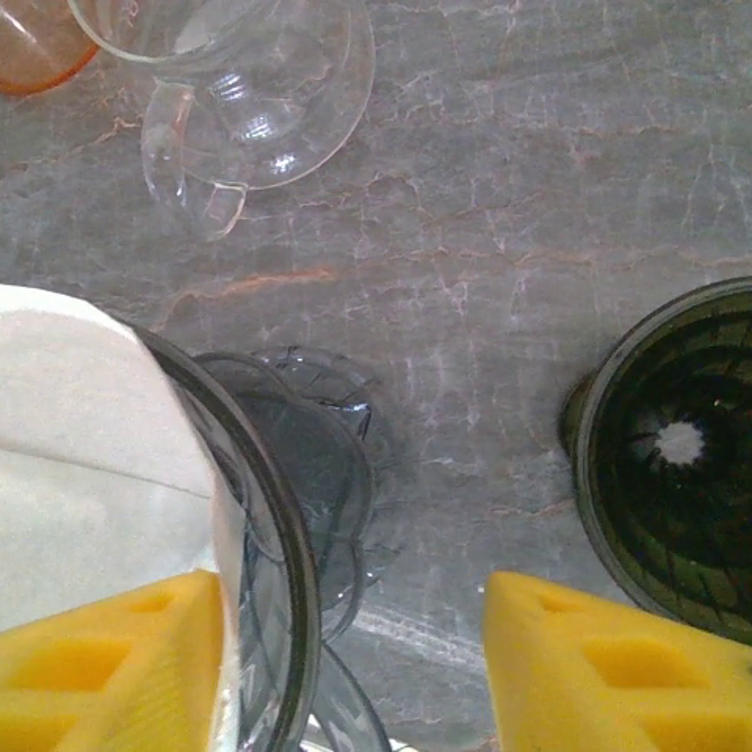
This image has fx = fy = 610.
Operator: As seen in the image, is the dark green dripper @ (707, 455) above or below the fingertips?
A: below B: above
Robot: B
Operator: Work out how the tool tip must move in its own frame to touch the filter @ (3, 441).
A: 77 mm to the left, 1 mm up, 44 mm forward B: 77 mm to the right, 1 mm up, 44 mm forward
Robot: A
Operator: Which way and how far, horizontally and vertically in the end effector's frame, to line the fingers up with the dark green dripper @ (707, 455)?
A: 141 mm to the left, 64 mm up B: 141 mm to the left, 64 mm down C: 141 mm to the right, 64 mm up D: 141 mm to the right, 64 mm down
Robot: D
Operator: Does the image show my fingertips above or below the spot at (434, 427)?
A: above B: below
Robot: B
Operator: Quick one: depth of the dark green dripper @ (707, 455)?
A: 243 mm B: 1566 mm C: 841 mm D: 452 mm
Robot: A
